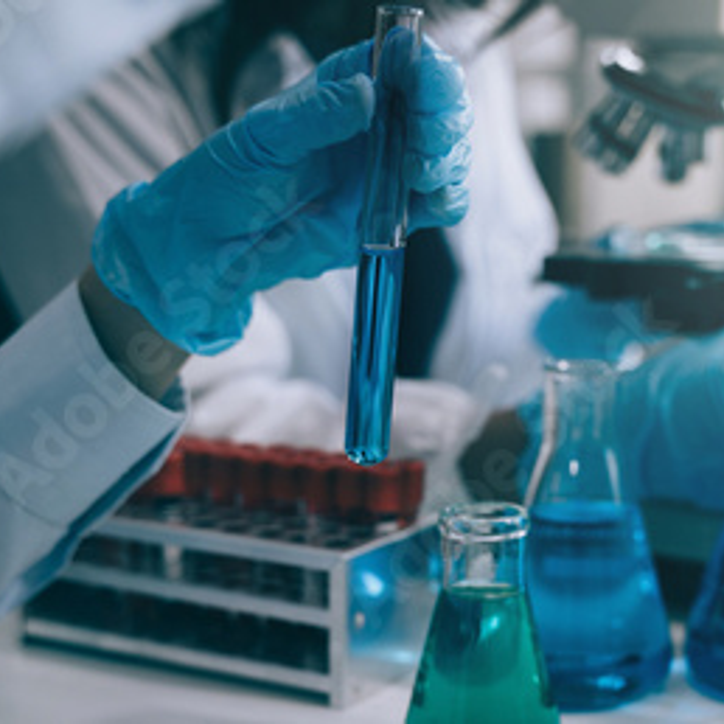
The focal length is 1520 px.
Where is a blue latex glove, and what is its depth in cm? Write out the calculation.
Location: (279, 197)
Edge pixels: (113, 293), (464, 88)
Apparent size = sqrt((464 - 113)^2 + (293 - 88)^2) = 406 px
Actual size: about 16.7 cm
Distance from the camera = focal length * actual size / apparent size = 1520 * 16.7 / 406 = 62.5 cm
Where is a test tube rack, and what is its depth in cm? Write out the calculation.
Location: (248, 590)
Edge pixels: (40, 593), (433, 599)
Apparent size = sqrt((433 - 40)^2 + (599 - 593)^2) = 393 px
Actual size: about 16.9 cm
Distance from the camera = focal length * actual size / apparent size = 1520 * 16.9 / 393 = 65.4 cm
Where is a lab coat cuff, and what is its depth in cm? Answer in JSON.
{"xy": [57, 416], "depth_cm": 65.4}
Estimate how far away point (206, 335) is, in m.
0.65
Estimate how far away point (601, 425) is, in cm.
63.9
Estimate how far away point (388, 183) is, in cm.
54.2
